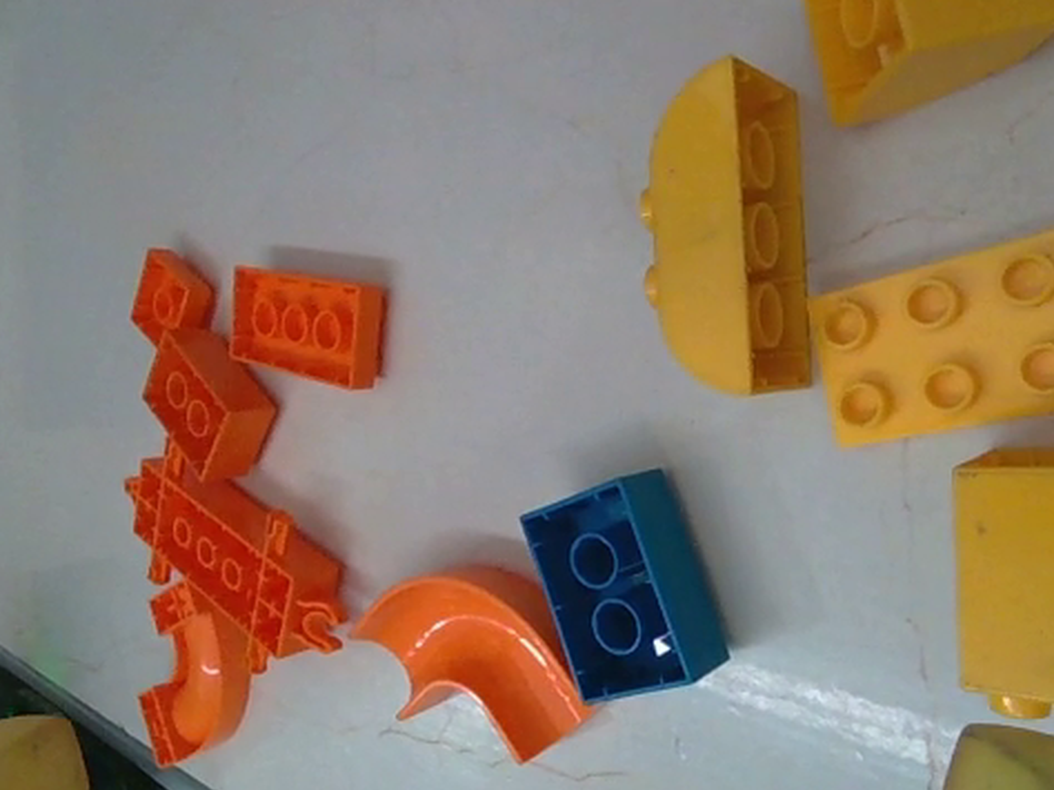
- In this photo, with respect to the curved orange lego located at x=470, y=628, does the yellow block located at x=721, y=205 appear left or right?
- Right
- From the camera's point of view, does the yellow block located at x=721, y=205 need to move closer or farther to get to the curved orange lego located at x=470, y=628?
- Farther
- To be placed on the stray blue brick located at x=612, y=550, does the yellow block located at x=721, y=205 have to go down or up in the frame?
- Down
